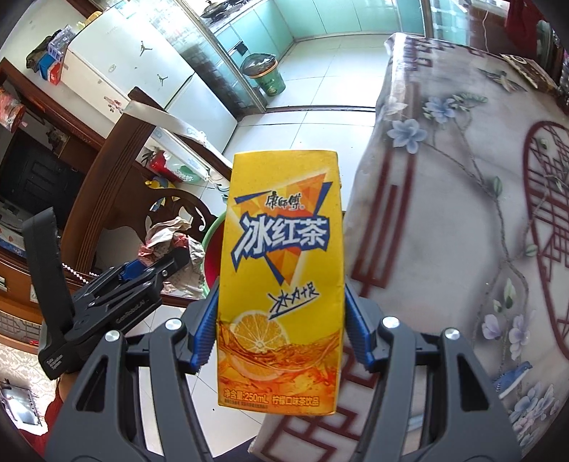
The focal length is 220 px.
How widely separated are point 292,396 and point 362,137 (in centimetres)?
131.7

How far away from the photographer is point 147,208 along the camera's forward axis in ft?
1.326

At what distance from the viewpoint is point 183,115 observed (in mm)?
1220

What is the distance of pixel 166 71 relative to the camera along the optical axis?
97.7 cm

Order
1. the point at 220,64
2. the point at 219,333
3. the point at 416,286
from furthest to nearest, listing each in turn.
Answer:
the point at 220,64 > the point at 416,286 > the point at 219,333

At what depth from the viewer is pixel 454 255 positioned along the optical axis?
0.190m

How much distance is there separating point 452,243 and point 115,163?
55.7 cm

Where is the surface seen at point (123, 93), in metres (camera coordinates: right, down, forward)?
(-0.914, -0.770, 0.824)

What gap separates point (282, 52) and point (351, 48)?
77.4cm

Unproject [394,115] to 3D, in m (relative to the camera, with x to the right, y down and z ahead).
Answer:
(0.168, -0.174, 0.275)

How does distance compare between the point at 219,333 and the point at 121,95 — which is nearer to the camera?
the point at 219,333

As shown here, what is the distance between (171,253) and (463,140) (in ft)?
1.271

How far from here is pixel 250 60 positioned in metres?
1.428

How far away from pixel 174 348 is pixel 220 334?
0.098 ft

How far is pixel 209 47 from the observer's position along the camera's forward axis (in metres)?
1.052

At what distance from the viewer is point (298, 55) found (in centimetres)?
180.3

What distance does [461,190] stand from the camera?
0.671 ft

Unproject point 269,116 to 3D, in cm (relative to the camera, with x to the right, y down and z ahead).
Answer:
(-11.7, -88.4, 155.8)

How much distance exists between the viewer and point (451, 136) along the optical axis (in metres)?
0.227

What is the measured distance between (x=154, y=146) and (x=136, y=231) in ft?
4.816

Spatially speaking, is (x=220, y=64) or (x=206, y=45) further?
(x=220, y=64)

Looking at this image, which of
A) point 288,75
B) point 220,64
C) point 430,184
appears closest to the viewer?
point 430,184

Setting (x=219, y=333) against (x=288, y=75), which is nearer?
(x=219, y=333)
